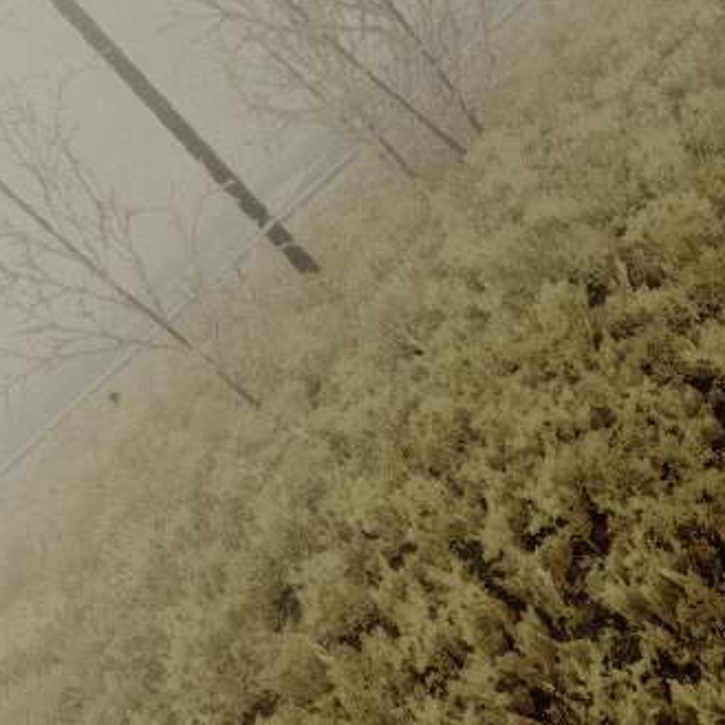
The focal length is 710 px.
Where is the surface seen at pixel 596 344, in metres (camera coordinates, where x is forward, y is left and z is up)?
(6.29, -2.09, 0.19)

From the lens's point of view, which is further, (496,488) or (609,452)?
(496,488)

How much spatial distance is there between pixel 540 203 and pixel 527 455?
10.7 feet

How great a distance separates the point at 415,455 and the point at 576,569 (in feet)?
5.38

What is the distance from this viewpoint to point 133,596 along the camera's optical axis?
823 centimetres

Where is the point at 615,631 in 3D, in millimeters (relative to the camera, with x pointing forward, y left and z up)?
(4321, -1482, -1530)

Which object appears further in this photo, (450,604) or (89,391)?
(89,391)

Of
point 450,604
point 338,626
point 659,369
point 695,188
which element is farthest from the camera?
point 695,188

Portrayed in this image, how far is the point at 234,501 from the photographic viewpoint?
7.89m

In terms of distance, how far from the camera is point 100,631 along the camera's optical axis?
783 centimetres

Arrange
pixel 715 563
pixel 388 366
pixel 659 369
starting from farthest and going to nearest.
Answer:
pixel 388 366 → pixel 659 369 → pixel 715 563

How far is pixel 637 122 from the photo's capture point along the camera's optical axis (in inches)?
313

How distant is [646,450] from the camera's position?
4506 mm

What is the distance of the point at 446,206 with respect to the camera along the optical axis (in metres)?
9.92

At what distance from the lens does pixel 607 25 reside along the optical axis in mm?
10943

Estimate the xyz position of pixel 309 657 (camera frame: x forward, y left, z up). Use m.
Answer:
(5.47, 0.37, -2.09)

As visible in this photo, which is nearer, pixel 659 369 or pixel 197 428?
pixel 659 369

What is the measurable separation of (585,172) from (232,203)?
16.4 metres

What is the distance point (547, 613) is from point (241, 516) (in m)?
3.78

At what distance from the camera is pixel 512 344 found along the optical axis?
6268 mm

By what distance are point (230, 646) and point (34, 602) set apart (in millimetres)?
5072

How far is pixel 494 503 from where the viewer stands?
5.44m

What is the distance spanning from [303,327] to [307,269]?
53.3 inches
